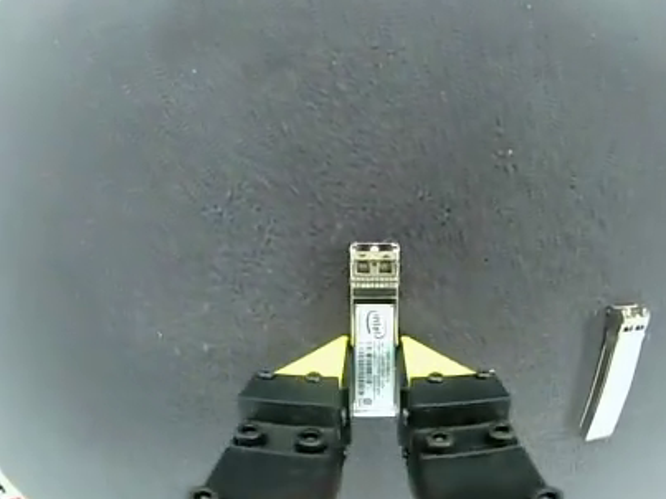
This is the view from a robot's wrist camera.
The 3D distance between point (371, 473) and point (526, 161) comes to 12.7 cm.
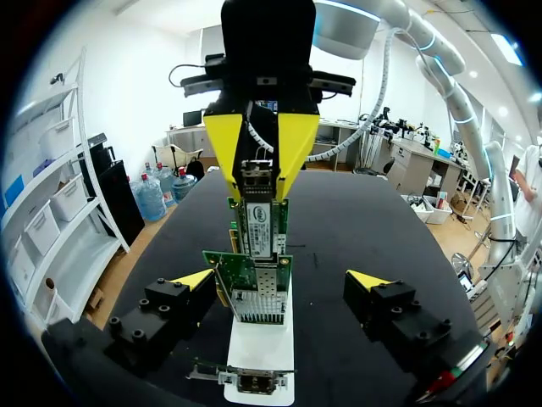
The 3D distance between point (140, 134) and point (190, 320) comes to 250.3 cm.
